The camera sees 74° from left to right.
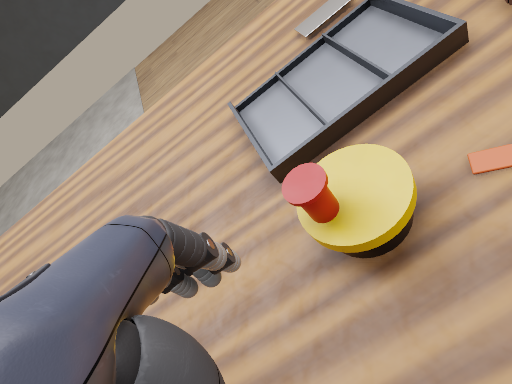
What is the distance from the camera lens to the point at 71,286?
0.086 metres

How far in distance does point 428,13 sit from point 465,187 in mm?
295

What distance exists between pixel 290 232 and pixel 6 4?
24.797 feet

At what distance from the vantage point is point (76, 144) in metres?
3.641

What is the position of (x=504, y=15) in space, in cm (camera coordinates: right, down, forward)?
(35.1, -24.9, 48.0)

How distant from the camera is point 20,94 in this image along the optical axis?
670.5 cm

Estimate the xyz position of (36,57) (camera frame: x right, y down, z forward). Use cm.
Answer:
(-413.1, -253.1, 640.9)

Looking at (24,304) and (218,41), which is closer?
(24,304)

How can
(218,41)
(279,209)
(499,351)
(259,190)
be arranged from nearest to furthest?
(499,351)
(279,209)
(259,190)
(218,41)

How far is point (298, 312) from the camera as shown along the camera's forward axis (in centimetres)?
41.3

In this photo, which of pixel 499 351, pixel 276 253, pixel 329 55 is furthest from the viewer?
pixel 329 55

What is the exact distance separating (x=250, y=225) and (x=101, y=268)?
17.13 inches

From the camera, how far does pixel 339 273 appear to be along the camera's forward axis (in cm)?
41.1

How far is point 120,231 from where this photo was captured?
0.388ft

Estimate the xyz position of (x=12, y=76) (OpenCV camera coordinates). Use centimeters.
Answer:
(-462.7, -219.5, 647.1)

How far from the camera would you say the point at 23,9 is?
5907 mm

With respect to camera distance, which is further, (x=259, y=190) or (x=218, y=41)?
(x=218, y=41)

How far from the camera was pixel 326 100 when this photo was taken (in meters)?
0.578

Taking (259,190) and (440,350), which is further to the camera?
(259,190)

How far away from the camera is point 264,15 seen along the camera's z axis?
2.922ft

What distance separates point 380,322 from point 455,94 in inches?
12.42

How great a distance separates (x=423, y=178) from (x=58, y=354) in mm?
428

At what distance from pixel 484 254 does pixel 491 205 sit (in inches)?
2.21
